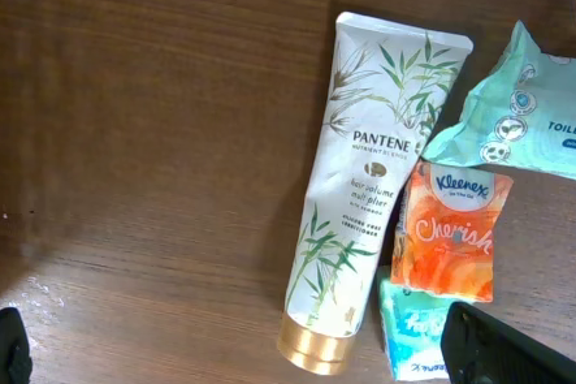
Q: Is the Pantene tube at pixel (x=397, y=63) on the gripper's right or left side? Reply in plain English.
A: Aligning the TCP with the Pantene tube requires a shift to the right.
Q: My hand camera: how far up or down to the Pantene tube from my aim in centimeters? Round it. Reply in plain English.
A: According to the wrist camera, the Pantene tube sits relative to the claw's center line at 3 cm up.
Q: What left-right and up-down translation of the end effector aligns it with the thin green packet at pixel (x=555, y=119), leaving depth alone in centimeters? Round it. Reply in plain English.
A: The planar move that aligns the end effector with the thin green packet at pixel (x=555, y=119) is 16 cm to the right and 1 cm up.
Q: Which way to the orange tissue pack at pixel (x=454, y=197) from the tool tip, left or right? Reply in plain English.
A: In the photo, the orange tissue pack is found to the right of the gripper.
Q: What advance is still needed to bring the fingertips level with the Pantene tube in centimeters? Round it. Reply in plain English.
A: Ignoring sideways offset, the Pantene tube is ahead of the fingertips along the tool axis by 17 cm.
